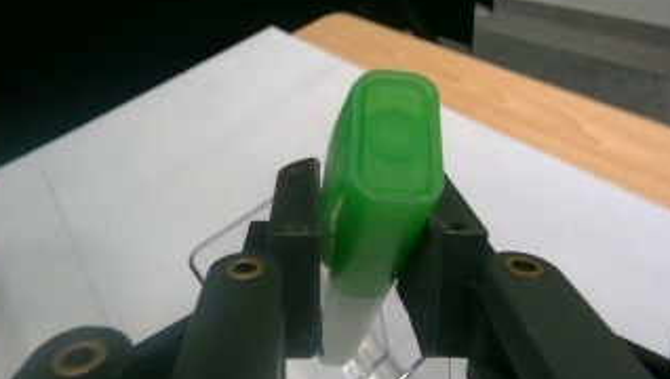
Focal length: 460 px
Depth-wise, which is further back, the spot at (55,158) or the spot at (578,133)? the spot at (55,158)
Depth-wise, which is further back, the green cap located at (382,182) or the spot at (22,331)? the spot at (22,331)
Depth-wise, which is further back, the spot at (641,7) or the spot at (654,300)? the spot at (641,7)
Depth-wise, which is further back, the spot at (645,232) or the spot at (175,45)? the spot at (175,45)
